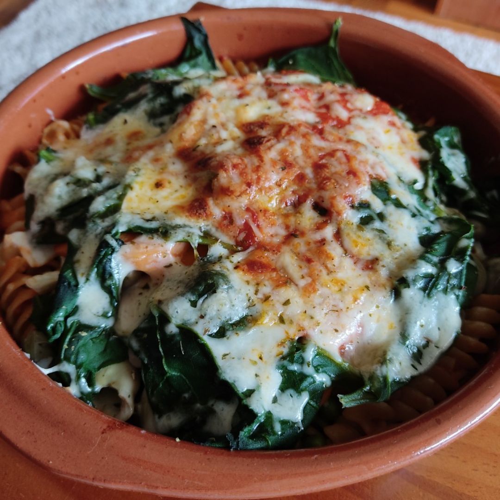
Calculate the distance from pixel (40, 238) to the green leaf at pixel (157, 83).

70 millimeters

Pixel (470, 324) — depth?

About 226 millimeters.

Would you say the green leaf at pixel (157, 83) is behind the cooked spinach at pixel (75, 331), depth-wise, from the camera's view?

Yes

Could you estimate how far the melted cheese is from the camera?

Somewhere near 228 millimeters.

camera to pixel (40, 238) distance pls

240 millimeters, roughly.

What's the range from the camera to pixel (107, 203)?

Somewhere near 231 millimeters.

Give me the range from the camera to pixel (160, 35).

The depth is 286 millimeters.

